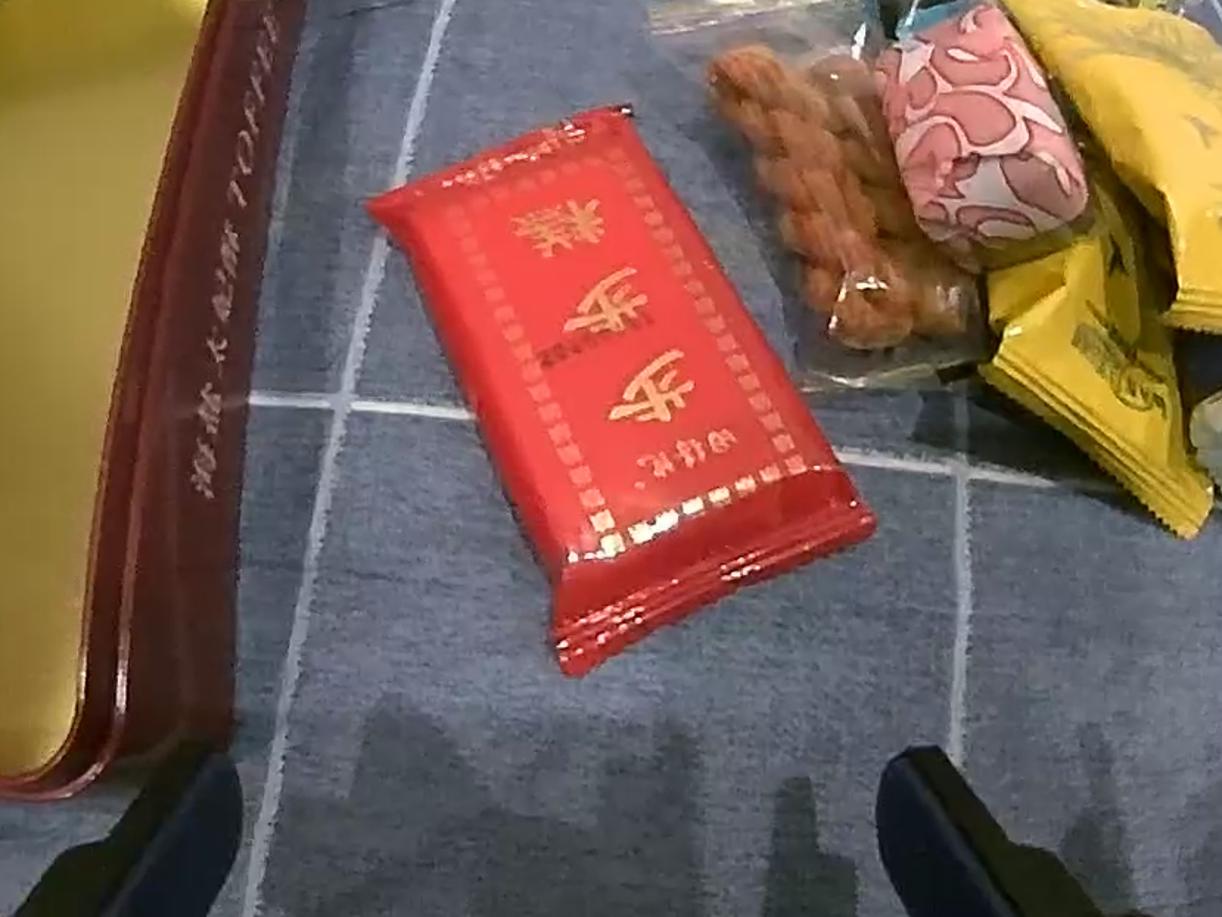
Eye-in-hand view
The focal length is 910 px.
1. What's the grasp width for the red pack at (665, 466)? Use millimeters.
55 mm
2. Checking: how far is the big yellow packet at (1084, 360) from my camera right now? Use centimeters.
14.7 cm
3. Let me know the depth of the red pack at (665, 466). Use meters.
0.159 m
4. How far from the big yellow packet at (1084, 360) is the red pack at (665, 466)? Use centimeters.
8.2 cm
